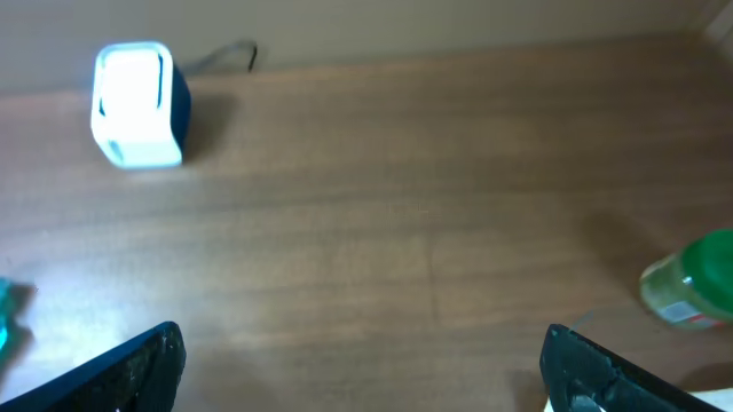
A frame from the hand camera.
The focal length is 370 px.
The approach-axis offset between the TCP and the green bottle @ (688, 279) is 18.2 centimeters.
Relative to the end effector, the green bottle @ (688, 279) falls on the right.
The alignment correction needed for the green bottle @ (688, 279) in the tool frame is 26.9 centimeters to the right and 11.2 centimeters down.
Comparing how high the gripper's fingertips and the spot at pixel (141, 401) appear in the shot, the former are higher.
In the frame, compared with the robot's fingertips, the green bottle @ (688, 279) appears higher.
